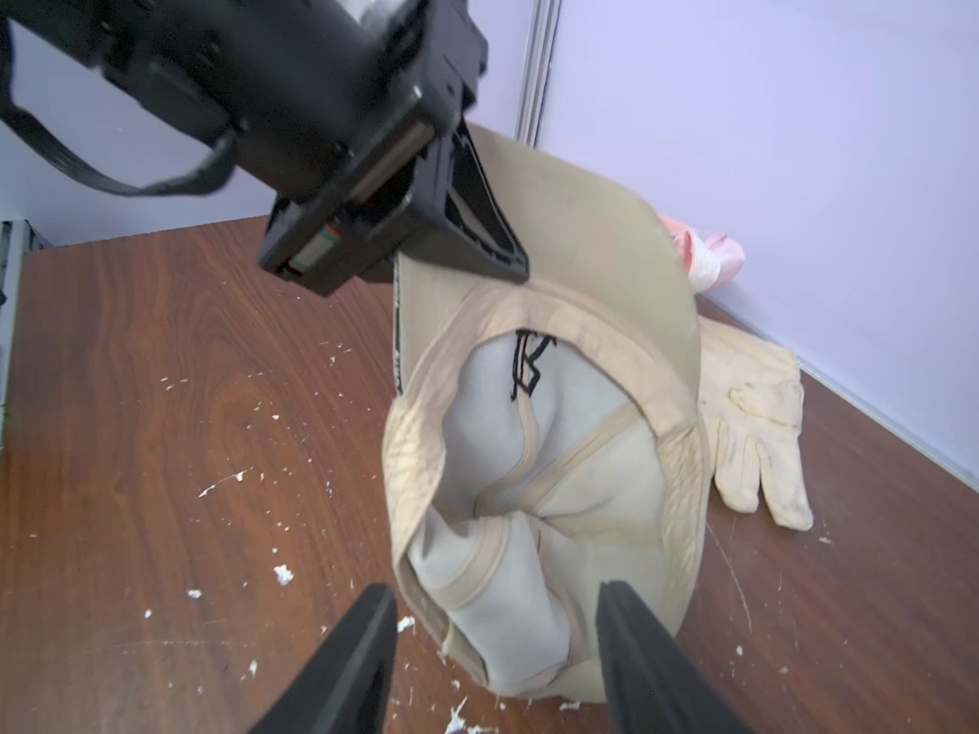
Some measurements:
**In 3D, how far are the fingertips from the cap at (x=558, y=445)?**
5.8in from the fingertips.

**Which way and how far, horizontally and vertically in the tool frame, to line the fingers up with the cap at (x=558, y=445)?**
Move 1.7in to the right and 2.1in down.

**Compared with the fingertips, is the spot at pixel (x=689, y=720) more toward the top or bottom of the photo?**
The spot at pixel (x=689, y=720) is nearer the bottom of the photo than the fingertips.

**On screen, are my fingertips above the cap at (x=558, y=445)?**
No.

